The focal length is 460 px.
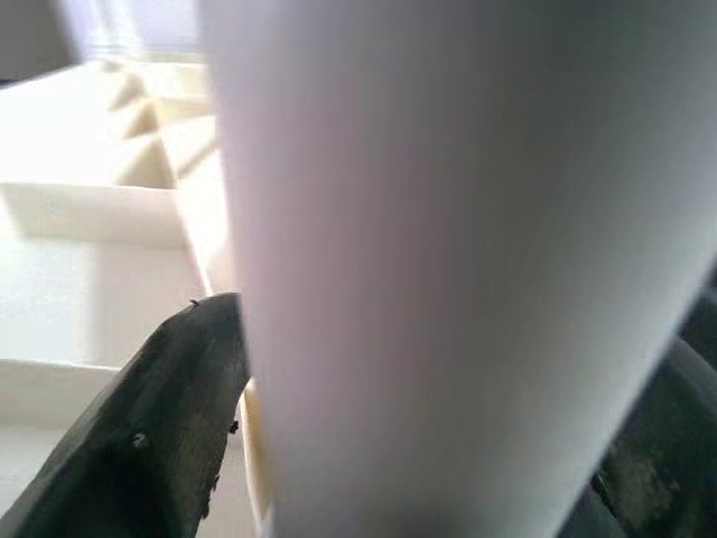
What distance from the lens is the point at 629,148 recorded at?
53 mm

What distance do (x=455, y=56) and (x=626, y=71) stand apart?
0.020 metres

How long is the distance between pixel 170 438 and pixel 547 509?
5.4 centimetres

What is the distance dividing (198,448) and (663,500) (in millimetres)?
65

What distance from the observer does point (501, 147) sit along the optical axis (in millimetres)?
47

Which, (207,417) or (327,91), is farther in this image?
(207,417)

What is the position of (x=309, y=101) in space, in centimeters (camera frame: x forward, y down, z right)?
(4.5, -1.6, -0.5)

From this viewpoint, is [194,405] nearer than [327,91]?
No

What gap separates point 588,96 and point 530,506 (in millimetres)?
55

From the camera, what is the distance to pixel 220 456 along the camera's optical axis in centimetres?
7.2

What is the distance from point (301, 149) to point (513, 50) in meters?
0.023

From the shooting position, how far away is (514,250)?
0.169 feet

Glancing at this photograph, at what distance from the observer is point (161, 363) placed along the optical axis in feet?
0.213

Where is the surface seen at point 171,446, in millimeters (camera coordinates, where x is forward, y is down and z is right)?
(61, 25, -25)

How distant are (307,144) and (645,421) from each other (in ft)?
0.202

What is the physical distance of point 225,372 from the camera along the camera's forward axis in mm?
74

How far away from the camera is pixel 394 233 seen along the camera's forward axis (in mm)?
52

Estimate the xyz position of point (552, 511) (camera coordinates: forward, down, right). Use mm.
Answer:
(66, 37, 29)

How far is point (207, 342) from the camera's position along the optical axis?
0.072 m

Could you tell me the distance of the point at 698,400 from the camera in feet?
0.198

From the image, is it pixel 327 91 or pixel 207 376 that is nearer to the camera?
pixel 327 91
